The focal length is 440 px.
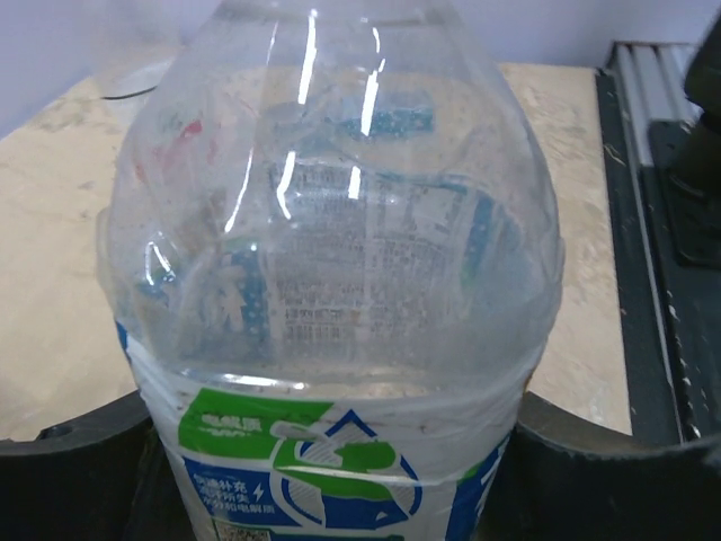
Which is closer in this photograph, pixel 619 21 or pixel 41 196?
pixel 41 196

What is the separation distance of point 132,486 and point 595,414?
279mm

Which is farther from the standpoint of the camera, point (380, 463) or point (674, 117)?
point (674, 117)

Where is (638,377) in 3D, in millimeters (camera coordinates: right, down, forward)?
(181, 69, 291)

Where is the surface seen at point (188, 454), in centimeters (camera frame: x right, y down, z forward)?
(-2.7, 2.7, 6.6)

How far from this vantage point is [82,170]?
0.487 metres

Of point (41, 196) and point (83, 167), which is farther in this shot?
point (83, 167)

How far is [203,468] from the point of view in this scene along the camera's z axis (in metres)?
0.066

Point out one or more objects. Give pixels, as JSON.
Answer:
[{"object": "short blue-labelled bottle", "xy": [338, 282]}]

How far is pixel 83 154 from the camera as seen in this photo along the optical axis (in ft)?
1.665

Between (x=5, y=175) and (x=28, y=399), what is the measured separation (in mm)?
321

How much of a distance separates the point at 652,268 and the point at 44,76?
755 mm

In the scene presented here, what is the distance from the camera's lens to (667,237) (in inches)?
14.24

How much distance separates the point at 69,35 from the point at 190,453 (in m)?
0.763

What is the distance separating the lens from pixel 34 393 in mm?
310

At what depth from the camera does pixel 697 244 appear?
1.132 ft

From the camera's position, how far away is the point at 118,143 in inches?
20.44

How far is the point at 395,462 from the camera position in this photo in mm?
63
